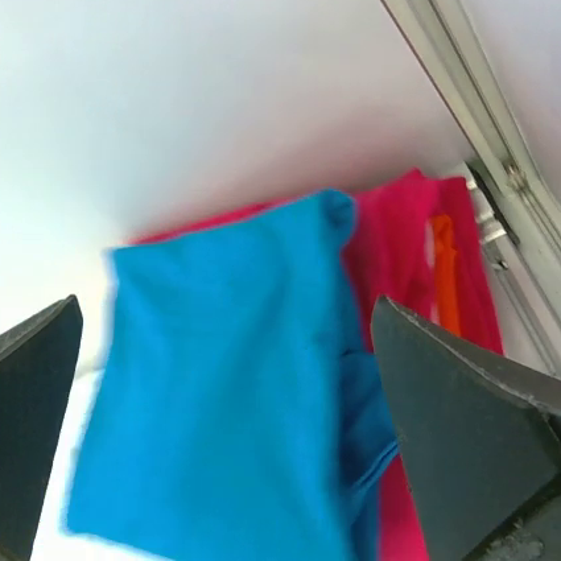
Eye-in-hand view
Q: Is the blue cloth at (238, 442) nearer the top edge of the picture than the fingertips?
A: No
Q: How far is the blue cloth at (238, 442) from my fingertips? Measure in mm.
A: Around 153 millimetres
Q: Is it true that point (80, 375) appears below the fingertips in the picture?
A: Yes
